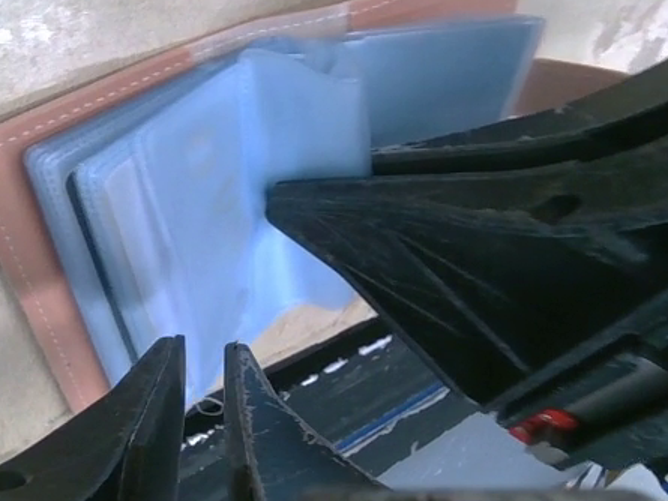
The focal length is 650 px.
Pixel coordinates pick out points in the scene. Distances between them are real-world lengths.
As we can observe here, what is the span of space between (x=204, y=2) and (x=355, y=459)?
24.9 centimetres

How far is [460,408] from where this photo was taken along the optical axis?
0.384m

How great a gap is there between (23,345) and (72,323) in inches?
0.56

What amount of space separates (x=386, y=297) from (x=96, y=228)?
77mm

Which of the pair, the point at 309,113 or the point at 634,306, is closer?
the point at 634,306

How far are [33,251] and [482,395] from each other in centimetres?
11.6

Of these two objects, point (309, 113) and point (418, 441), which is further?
point (418, 441)

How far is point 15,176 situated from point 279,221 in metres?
0.070

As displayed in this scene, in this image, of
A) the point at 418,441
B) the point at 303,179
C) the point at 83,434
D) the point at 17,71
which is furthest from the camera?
the point at 418,441

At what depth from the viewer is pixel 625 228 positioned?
0.122 m

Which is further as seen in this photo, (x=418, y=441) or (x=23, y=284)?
(x=418, y=441)

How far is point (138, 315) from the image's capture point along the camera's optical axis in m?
0.165

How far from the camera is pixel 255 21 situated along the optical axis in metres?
0.156

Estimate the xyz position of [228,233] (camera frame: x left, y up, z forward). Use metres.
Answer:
(0.029, 0.005, 0.173)

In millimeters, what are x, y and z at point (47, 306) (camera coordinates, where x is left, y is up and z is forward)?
(74, -14, 157)

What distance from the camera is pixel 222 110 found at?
15.2 centimetres

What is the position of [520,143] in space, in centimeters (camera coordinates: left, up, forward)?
(-4.1, 2.4, 15.3)

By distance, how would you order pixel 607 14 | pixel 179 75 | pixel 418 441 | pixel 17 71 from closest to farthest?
1. pixel 17 71
2. pixel 179 75
3. pixel 607 14
4. pixel 418 441

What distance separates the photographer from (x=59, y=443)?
0.267 feet

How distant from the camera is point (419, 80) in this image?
191mm

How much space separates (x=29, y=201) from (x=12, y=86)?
0.089 feet

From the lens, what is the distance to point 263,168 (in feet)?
0.556

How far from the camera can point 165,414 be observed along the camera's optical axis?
0.103 meters
